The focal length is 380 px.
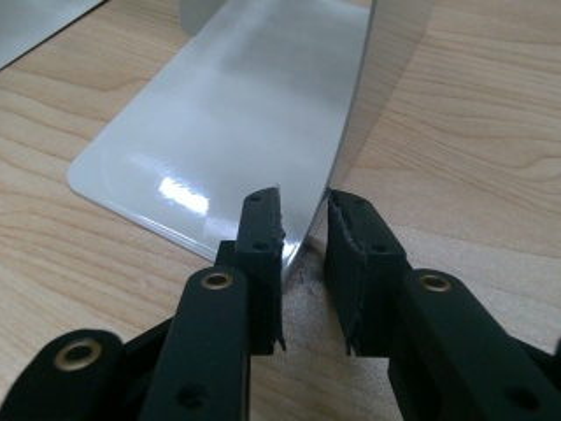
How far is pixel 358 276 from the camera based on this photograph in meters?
0.074

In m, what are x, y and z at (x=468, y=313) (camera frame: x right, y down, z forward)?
(0.030, 0.017, 0.062)

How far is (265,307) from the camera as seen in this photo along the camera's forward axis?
0.249ft

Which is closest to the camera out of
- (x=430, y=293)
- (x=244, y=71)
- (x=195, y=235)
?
(x=430, y=293)

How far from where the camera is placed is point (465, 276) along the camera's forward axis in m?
0.109

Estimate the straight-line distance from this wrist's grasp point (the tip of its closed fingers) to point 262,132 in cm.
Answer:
4.6

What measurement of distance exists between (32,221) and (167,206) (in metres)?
0.044

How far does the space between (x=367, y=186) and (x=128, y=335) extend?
8.5 cm

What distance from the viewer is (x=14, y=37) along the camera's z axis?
0.553 ft

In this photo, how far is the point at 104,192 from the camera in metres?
0.124

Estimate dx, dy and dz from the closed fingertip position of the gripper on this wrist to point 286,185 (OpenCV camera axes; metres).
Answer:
(-0.005, -0.017, 0.013)

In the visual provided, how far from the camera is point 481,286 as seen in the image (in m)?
0.108

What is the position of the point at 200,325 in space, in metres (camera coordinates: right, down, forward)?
(-0.012, 0.018, 0.059)

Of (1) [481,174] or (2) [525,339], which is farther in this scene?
(1) [481,174]

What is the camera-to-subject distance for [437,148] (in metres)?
0.134

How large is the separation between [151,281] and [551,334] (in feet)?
0.361

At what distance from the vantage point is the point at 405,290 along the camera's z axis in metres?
0.068

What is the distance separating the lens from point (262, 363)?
98 mm

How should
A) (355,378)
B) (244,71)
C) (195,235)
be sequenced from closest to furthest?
(355,378), (195,235), (244,71)

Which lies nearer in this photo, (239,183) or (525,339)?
(525,339)

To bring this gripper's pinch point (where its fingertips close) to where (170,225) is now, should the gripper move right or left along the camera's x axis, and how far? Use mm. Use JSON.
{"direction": "left", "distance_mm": 41}

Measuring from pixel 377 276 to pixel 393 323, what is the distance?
1.0cm

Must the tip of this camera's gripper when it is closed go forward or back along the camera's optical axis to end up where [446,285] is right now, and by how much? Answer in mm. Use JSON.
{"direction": "back", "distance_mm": 43}

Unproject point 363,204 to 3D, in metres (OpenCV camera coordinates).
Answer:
(0.019, -0.001, 0.089)

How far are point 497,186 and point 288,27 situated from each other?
10.9cm

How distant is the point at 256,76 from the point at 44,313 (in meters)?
0.111

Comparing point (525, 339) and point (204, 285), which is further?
point (525, 339)
